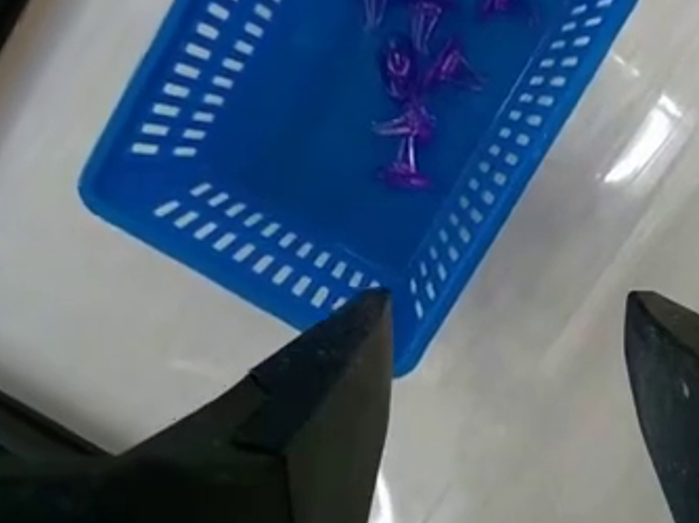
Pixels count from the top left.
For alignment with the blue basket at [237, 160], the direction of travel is left.
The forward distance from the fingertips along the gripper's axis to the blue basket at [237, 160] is 14 cm.
